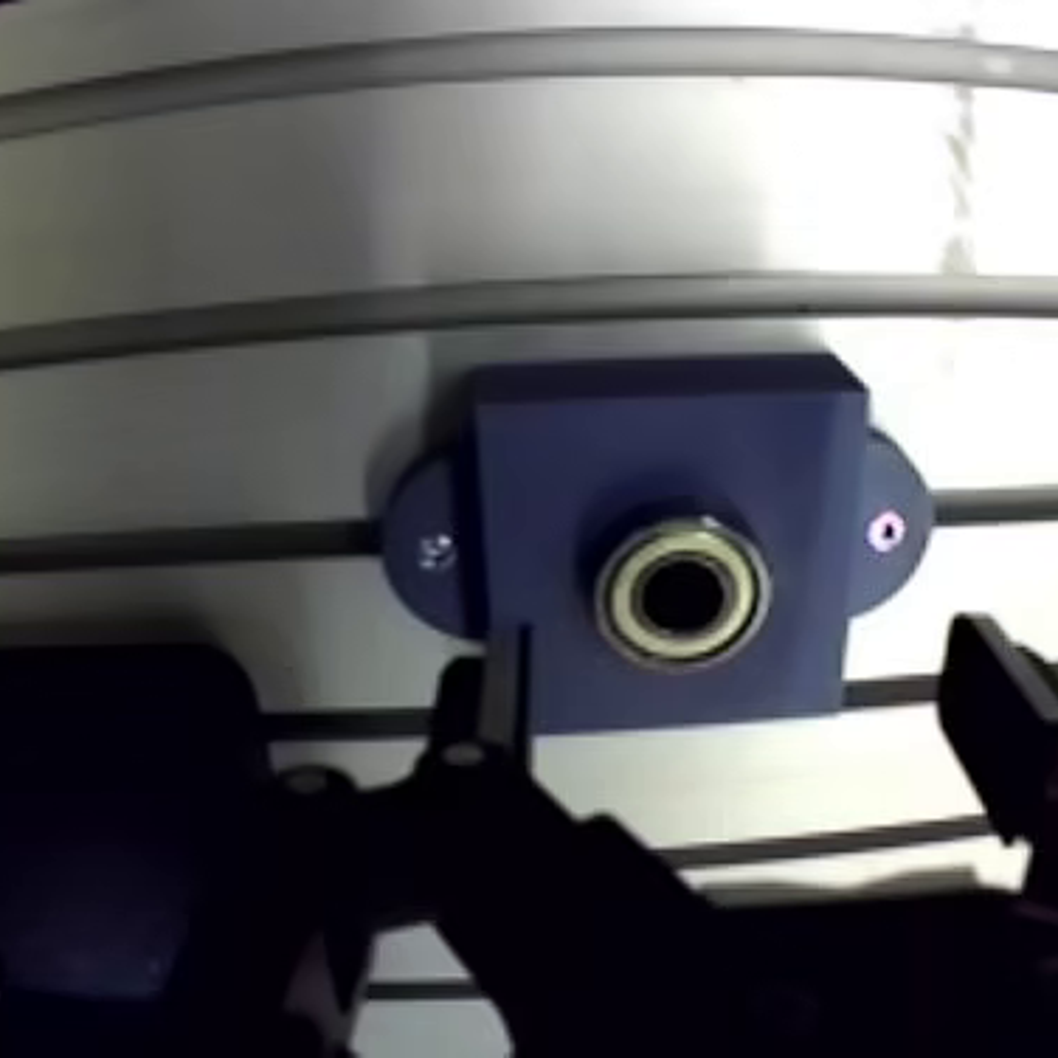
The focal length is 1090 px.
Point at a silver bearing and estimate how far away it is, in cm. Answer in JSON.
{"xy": [682, 589], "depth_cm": 20.9}
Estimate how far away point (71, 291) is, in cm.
20.5
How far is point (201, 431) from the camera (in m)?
0.221
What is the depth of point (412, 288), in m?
0.216
